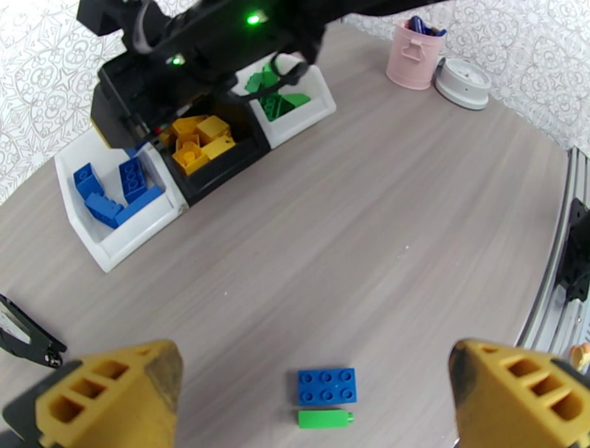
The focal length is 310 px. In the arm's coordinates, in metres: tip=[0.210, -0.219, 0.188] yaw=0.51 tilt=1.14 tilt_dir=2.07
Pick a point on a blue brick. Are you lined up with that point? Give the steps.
Blue brick: pixel (322, 387)
Where the gripper would land if lowered straight down: (303, 395)
Offset right in the image ~ 0.016 m
Offset up in the image ~ 0.007 m
Image right, in the arm's axes = (cos(yaw), sin(yaw)) = (cos(0.51), sin(0.51)) = (0.873, 0.488)
Image up, in the arm's axes = (-sin(yaw), cos(yaw)) = (-0.488, 0.873)
Move = offset right * image right + offset up * image up = 0.016 * (0.873, 0.488) + 0.007 * (-0.488, 0.873) = (0.011, 0.014) m
New position = tip + move = (0.210, -0.219) + (0.011, 0.014) = (0.221, -0.205) m
Length of the move = sqrt(0.011**2 + 0.014**2) = 0.018 m
Lined up (within 0.02 m)? 0.018 < 0.02, so yes
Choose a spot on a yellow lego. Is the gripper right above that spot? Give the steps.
Yellow lego: pixel (189, 158)
Where the gripper would land if lowered straight down: (303, 395)
Offset right in the image ~ -0.137 m
Offset up in the image ~ 0.242 m
Image right, in the arm's axes = (cos(yaw), sin(yaw)) = (cos(0.51), sin(0.51)) = (0.873, 0.488)
Image up, in the arm's axes = (-sin(yaw), cos(yaw)) = (-0.488, 0.873)
Move = offset right * image right + offset up * image up = -0.137 * (0.873, 0.488) + 0.242 * (-0.488, 0.873) = (-0.238, 0.144) m
New position = tip + move = (0.210, -0.219) + (-0.238, 0.144) = (-0.028, -0.075) m
Length of the move = sqrt((-0.238)**2 + 0.144**2) = 0.278 m
Lined up (within 0.02 m)? 0.278 >= 0.02, so no
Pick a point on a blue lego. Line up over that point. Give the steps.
Blue lego: pixel (130, 170)
Where the gripper would land if lowered straight down: (303, 395)
Offset right in the image ~ -0.227 m
Offset up in the image ~ 0.238 m
Image right, in the arm's axes = (cos(yaw), sin(yaw)) = (cos(0.51), sin(0.51)) = (0.873, 0.488)
Image up, in the arm's axes = (-sin(yaw), cos(yaw)) = (-0.488, 0.873)
Move = offset right * image right + offset up * image up = -0.227 * (0.873, 0.488) + 0.238 * (-0.488, 0.873) = (-0.314, 0.097) m
New position = tip + move = (0.210, -0.219) + (-0.314, 0.097) = (-0.104, -0.122) m
Length of the move = sqrt((-0.314)**2 + 0.097**2) = 0.329 m
Already lined up (within 0.02 m)? 0.329 >= 0.02, so no
